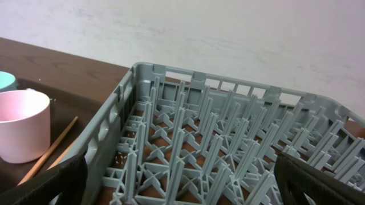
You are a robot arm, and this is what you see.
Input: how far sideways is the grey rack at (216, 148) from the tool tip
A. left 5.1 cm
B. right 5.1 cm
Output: B. right 5.1 cm
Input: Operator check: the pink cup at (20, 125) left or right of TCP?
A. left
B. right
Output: A. left
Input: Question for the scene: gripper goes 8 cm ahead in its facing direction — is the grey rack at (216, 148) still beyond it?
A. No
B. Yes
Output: B. Yes
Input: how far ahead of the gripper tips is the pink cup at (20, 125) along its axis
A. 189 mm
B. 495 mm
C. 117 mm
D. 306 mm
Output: C. 117 mm
